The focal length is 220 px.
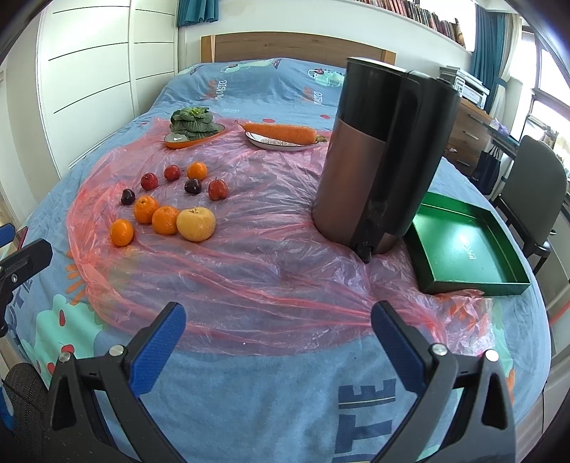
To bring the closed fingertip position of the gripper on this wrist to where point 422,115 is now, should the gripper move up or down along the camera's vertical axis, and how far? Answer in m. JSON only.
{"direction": "up", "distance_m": 0.124}

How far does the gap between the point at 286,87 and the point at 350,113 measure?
101.2cm

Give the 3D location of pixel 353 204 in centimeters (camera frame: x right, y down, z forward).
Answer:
(9.0, -4.1, 25.0)

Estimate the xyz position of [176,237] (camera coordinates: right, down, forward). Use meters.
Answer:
(-0.143, -0.002, 0.283)

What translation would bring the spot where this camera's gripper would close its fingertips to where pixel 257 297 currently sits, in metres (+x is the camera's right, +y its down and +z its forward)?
(-0.024, 0.025, 0.093)

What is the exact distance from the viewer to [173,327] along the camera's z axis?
93 mm

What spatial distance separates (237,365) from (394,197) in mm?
202

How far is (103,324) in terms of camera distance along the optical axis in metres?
0.177

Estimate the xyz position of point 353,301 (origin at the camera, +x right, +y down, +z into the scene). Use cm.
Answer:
(8.0, 6.7, 21.9)

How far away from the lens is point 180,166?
40.3cm

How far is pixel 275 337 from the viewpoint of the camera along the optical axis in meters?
0.194

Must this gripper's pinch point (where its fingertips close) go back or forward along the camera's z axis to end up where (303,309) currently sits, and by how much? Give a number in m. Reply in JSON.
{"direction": "forward", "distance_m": 0.085}

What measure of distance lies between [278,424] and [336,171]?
277 millimetres

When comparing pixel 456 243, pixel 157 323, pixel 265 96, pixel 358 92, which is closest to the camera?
pixel 157 323

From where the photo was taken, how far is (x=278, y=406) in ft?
0.496

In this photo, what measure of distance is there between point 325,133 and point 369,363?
0.577m

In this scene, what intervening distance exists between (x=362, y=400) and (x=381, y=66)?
0.310m

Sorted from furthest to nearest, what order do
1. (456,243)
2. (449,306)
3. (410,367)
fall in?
1. (456,243)
2. (449,306)
3. (410,367)

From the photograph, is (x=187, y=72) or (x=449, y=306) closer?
(x=449, y=306)

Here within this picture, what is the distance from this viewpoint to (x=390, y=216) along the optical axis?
173 millimetres

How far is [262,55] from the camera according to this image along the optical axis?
1270 millimetres

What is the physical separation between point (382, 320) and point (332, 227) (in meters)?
0.205

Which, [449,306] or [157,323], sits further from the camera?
[449,306]

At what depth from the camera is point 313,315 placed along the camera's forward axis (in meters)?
0.210

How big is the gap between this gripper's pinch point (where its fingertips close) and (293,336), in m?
0.088

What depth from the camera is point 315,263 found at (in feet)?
0.821

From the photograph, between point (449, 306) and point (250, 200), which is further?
point (250, 200)
